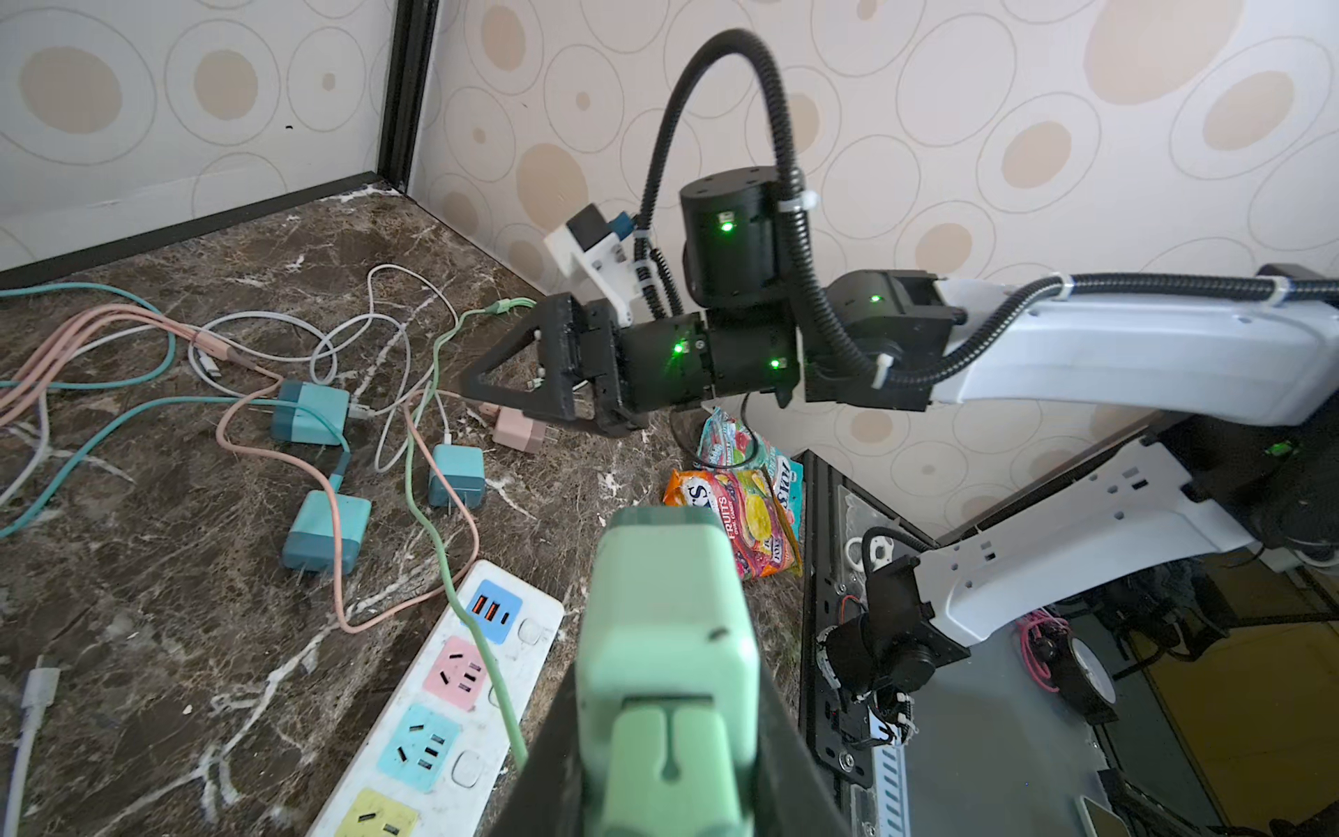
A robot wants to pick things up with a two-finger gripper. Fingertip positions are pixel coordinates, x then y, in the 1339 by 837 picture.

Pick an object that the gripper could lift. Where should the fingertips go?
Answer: [[149, 352], [186, 313]]

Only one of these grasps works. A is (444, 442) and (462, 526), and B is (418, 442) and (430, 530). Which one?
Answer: A

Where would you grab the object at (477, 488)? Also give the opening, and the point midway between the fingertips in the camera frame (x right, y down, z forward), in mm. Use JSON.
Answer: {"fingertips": [[407, 469], [494, 497]], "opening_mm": 73, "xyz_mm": [-183, 52, 407]}

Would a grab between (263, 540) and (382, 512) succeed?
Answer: Yes

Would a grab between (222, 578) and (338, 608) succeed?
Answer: No

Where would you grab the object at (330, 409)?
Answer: [[284, 502], [361, 491]]

